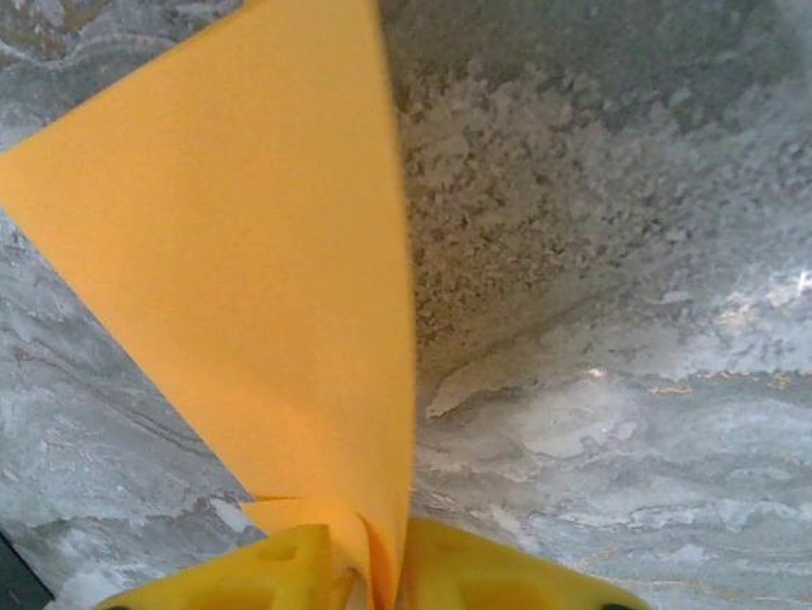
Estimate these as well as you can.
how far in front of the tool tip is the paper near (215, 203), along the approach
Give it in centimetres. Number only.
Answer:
1.3
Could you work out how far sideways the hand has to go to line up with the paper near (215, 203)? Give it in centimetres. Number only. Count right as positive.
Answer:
-2.2
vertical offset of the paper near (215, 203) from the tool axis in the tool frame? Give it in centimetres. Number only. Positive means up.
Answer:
5.5
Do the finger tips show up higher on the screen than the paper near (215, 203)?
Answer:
no
